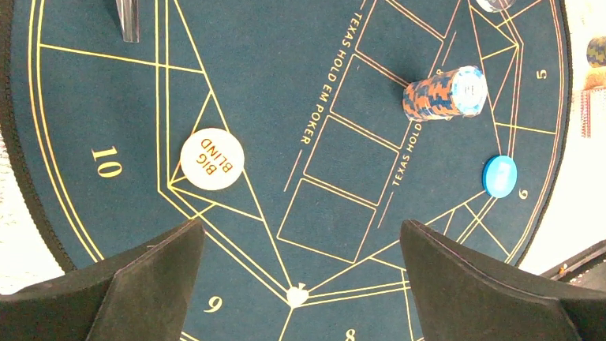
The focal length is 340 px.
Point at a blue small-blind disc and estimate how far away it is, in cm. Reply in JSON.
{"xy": [500, 173], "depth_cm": 39.7}
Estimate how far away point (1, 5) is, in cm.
22.1
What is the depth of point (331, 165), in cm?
32.2
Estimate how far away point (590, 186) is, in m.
0.480
